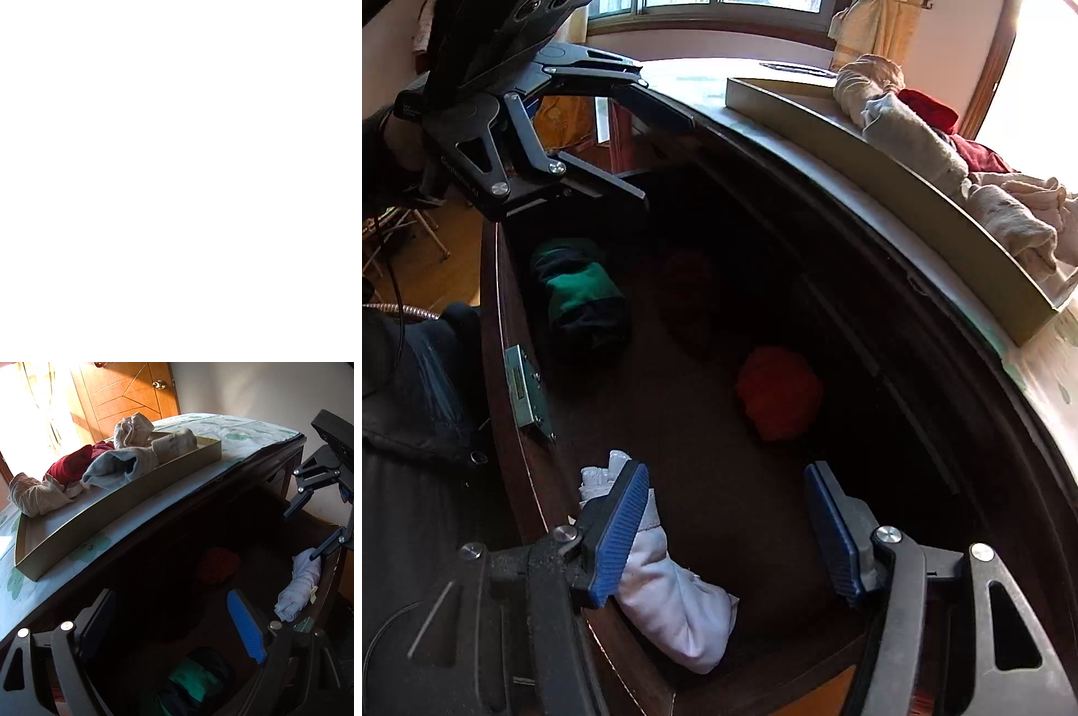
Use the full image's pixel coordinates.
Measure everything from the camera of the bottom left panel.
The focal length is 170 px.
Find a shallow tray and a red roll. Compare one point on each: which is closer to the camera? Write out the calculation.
Shallow tray: at (120, 512), depth ≈ 16.0 cm
Red roll: at (217, 567), depth ≈ 24.9 cm
Depths: 16.0 < 24.9
Closer to the camera: shallow tray
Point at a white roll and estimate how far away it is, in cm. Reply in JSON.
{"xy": [298, 587], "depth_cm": 17.7}
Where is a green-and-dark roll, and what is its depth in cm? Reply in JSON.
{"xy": [192, 681], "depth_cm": 14.1}
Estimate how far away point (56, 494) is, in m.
0.181
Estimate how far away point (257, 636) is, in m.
0.063
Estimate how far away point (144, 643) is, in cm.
20.7
